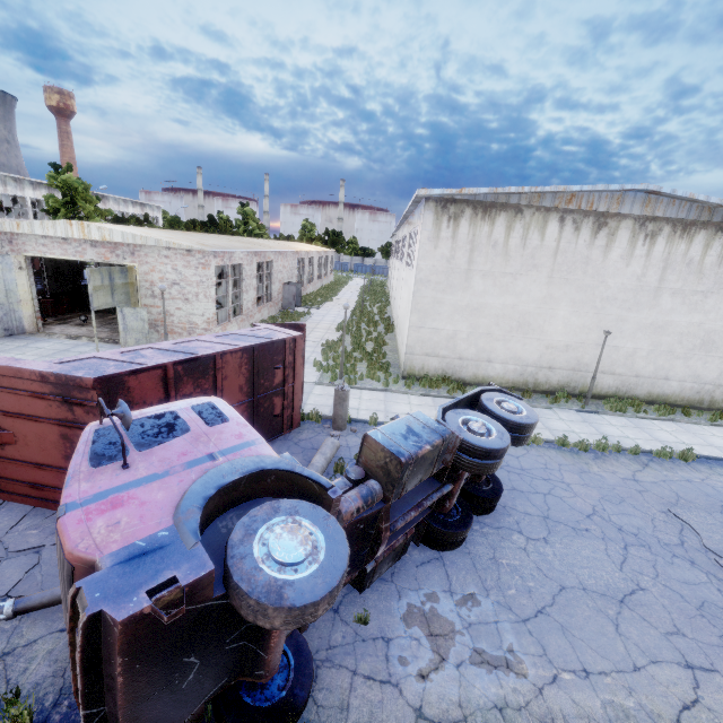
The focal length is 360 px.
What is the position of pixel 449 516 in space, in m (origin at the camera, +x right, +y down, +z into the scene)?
(1.84, 3.26, 7.59)

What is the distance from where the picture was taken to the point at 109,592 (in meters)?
2.95

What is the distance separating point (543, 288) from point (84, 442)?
16352 millimetres

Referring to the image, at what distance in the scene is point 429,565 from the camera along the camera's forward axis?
7.01 meters

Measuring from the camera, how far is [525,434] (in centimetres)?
761

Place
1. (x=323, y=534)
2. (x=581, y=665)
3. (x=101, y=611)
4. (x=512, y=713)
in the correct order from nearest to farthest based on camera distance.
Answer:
(x=101, y=611) → (x=323, y=534) → (x=512, y=713) → (x=581, y=665)

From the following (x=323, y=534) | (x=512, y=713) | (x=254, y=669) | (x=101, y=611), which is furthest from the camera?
(x=512, y=713)

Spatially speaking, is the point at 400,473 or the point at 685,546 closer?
the point at 400,473

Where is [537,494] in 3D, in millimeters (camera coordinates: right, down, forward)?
(4613, 3485, 9492)

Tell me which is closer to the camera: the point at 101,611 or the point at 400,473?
the point at 101,611

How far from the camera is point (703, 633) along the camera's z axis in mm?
6172

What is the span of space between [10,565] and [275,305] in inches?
964

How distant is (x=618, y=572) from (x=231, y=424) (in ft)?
26.4

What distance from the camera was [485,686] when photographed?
16.8 ft

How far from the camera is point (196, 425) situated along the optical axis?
502 centimetres

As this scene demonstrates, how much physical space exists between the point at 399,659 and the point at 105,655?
160 inches

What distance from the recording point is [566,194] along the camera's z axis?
14.4 meters

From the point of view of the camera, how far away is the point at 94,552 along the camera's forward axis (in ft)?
10.5

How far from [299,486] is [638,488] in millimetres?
10399

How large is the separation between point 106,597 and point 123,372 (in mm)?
4831

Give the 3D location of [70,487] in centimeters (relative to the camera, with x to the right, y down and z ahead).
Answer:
(-300, 130, 373)

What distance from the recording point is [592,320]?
1582 cm

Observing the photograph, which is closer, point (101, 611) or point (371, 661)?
point (101, 611)
